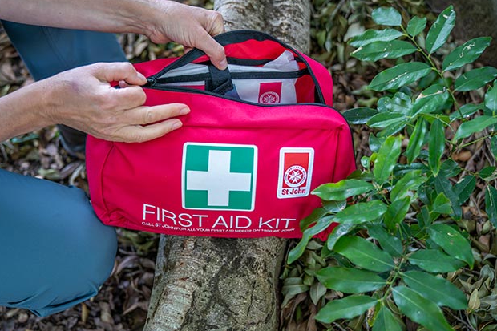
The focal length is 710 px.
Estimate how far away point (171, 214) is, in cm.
77.1
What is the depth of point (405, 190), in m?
0.642
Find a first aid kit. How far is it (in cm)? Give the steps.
Position in the image: (226, 146)
Edge pixels: (94, 203), (329, 100)
Apparent size = √((329 − 94)² + (203 − 100)²) = 257 px
Physical size ≈ 27.5 cm
Distance = focal length × physical size ÷ apparent size = 710 × 27.5 ÷ 257 = 76.0 cm
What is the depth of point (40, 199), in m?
0.805
